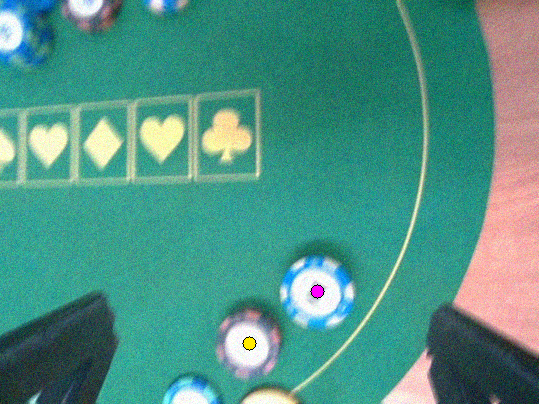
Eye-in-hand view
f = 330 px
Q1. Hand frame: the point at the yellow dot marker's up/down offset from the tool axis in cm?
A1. Down 9 centimeters.

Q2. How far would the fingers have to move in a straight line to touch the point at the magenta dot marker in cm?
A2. 10 centimeters.

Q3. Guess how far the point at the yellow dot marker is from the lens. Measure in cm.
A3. 20 centimeters.

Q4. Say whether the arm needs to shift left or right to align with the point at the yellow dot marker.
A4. Left.

